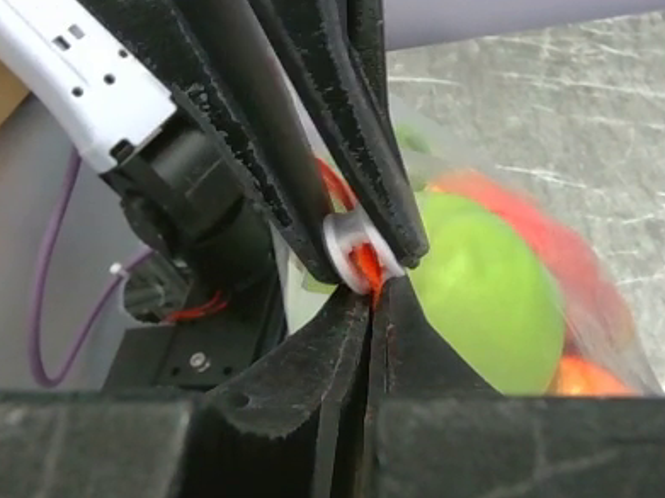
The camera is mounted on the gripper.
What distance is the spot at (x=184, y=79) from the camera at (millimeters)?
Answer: 99 mm
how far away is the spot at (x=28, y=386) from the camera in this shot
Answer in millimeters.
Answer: 523 mm
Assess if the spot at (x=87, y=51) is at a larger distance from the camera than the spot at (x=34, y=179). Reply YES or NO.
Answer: NO
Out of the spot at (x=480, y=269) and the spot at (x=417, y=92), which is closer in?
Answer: the spot at (x=480, y=269)
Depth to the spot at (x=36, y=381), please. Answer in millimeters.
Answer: 522 mm
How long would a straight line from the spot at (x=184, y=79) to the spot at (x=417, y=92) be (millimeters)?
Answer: 509 mm
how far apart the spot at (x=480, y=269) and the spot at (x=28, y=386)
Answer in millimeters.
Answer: 449 mm
